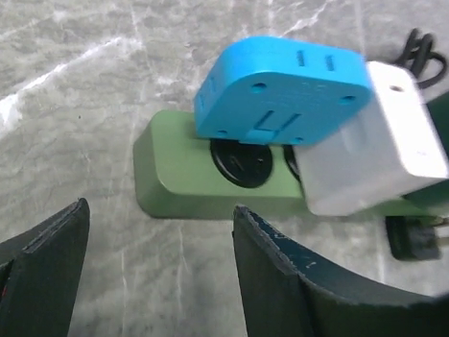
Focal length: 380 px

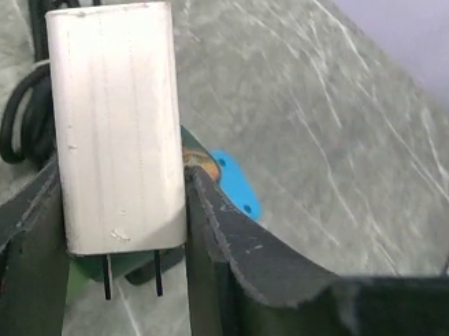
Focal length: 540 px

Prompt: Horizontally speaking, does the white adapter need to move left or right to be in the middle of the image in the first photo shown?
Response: left

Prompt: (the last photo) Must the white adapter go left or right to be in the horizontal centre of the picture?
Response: right

